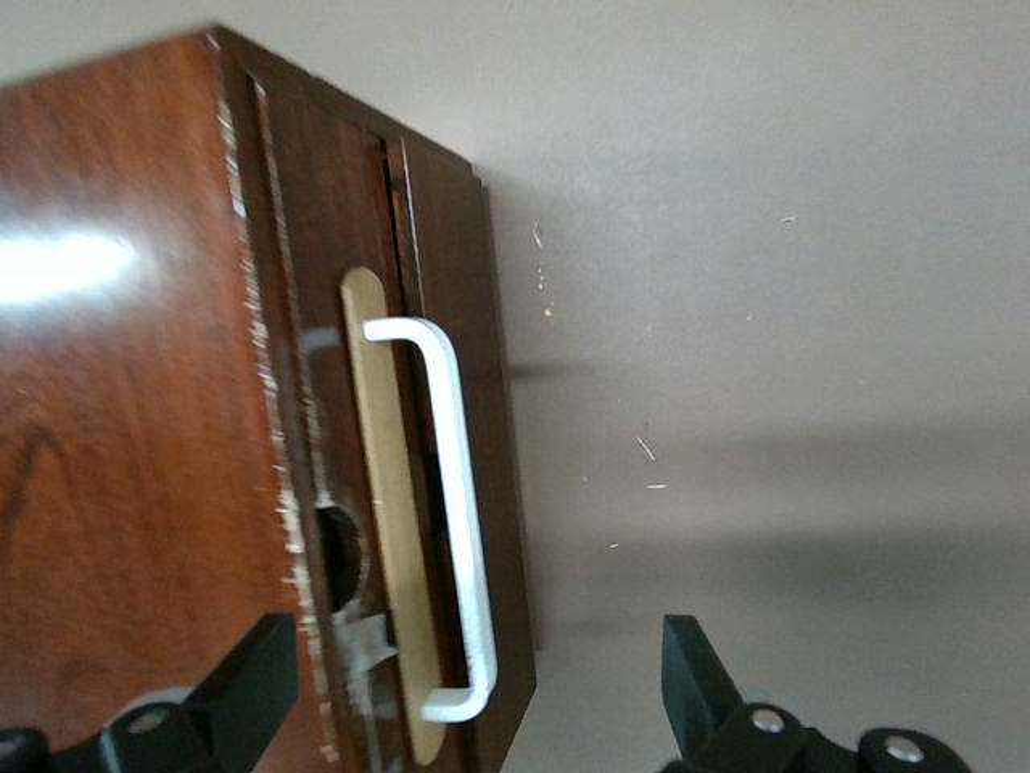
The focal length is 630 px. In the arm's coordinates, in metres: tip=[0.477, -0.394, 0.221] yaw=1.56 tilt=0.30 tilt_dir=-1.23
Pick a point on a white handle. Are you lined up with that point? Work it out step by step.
White handle: pixel (448, 704)
Going straight down, the gripper lands at: (606, 426)
Error right in the image ≈ -0.035 m
Error up in the image ≈ -0.070 m
Image right, in the arm's axes = (cos(yaw), sin(yaw)) = (cos(1.56), sin(1.56)) = (0.011, 1.000)
Image up, in the arm's axes = (-sin(yaw), cos(yaw)) = (-1.000, 0.011)
Move = error right × image right + error up × image up = -0.035 × (0.011, 1.000) + (-0.070) × (-1.000, 0.011) = (0.070, -0.036) m
Goal = tip + move = (0.477, -0.394) + (0.070, -0.036) = (0.547, -0.430) m
Length of the move = √(0.070² + (-0.036)²) = 0.079 m
Lined up (within 0.02 m)? 0.079 ≥ 0.02, so no
